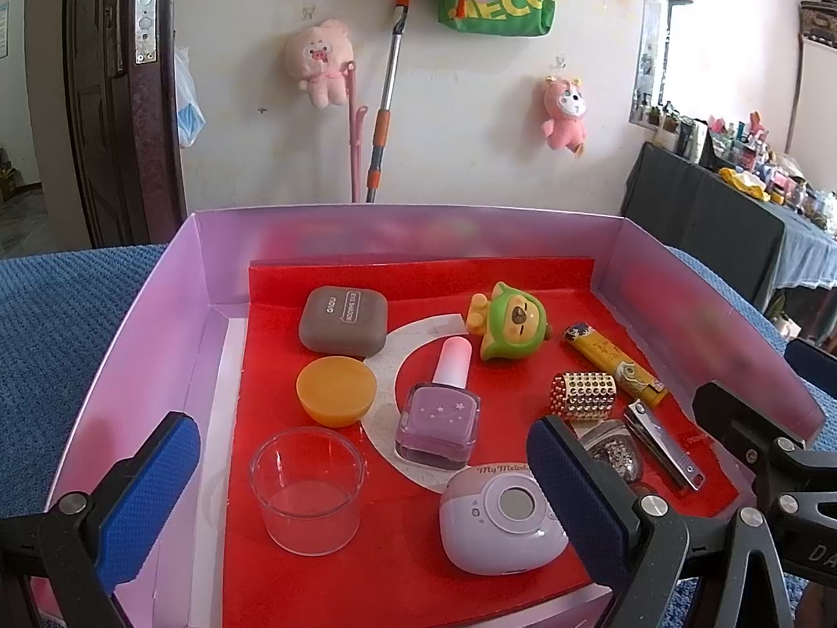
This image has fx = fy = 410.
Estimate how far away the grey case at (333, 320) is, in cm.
22.1
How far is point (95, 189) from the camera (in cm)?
76.3
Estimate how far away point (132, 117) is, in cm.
42.7
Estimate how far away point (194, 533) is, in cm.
13.0
